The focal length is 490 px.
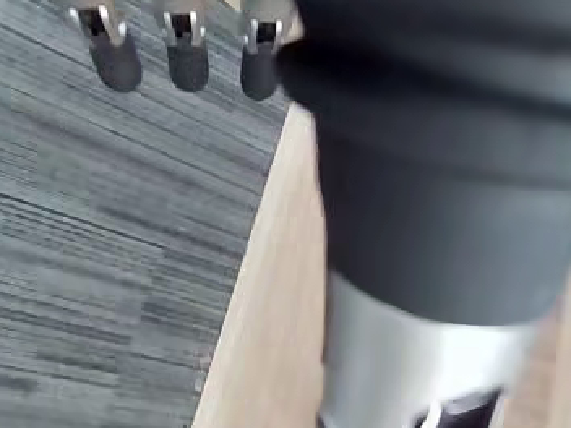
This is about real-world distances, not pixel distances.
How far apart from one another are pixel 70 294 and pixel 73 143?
17.8 cm

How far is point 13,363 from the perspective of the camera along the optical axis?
0.53m

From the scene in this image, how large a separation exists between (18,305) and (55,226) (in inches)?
3.72

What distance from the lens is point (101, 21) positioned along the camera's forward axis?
13.3cm

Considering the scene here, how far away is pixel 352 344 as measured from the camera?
2.80 inches

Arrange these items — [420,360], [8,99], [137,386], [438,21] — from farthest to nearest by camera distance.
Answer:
1. [137,386]
2. [8,99]
3. [420,360]
4. [438,21]

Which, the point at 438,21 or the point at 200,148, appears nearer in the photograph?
the point at 438,21

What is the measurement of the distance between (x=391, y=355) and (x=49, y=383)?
0.59 meters

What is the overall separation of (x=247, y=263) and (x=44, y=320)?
26.0cm

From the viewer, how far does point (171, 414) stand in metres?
0.64

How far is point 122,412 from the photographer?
600 millimetres

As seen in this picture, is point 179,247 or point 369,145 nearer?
point 369,145

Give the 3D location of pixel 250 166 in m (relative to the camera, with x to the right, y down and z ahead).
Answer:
(-0.051, -0.070, 0.695)

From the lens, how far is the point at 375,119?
0.05 metres

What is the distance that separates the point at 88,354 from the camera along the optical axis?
577mm

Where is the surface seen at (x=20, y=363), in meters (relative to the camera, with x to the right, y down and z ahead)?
(-0.294, 0.165, 0.537)

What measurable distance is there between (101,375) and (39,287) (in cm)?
12.9

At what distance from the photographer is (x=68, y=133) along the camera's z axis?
56.0 centimetres

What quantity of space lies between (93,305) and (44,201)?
0.14m

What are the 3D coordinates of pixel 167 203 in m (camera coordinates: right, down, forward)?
(-0.154, -0.015, 0.628)

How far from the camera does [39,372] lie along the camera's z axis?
54.8cm

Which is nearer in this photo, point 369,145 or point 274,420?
point 369,145

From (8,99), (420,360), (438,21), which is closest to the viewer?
(438,21)
